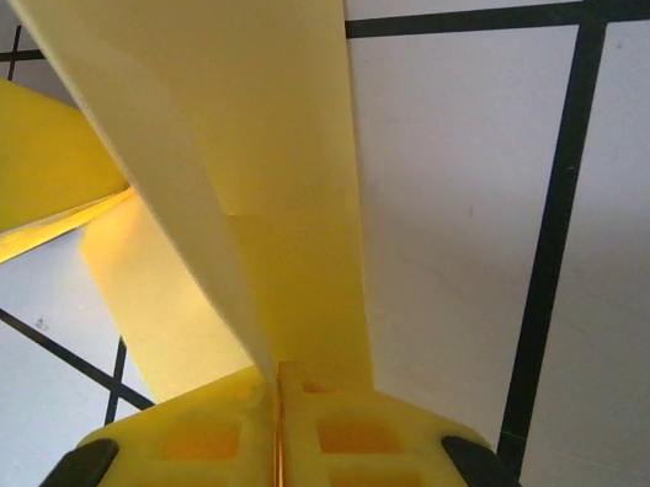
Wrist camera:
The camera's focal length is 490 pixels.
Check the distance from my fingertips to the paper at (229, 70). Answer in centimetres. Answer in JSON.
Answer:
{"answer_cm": 6.8}
